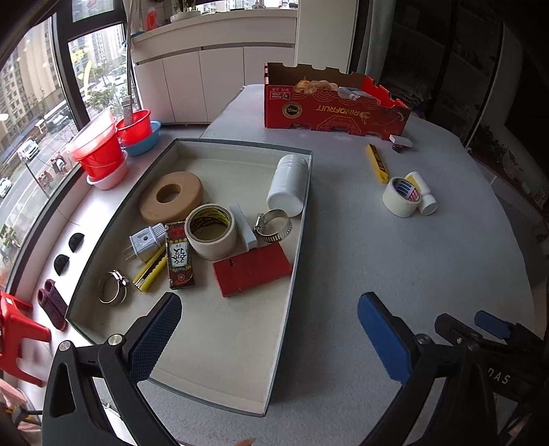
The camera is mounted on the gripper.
[request] is the camera less than 68 centimetres away from point (230, 68)
(yes/no)
[reply] No.
[request] What distance is point (436, 274) from the camera at?
[reply] About 19.9 centimetres.
[request] At what distance from the camera does point (147, 182) appear?
[reply] About 23.8 centimetres.
[request] Is the separation between point (132, 127) and the camera under 200 centimetres? (yes/no)
[reply] Yes.
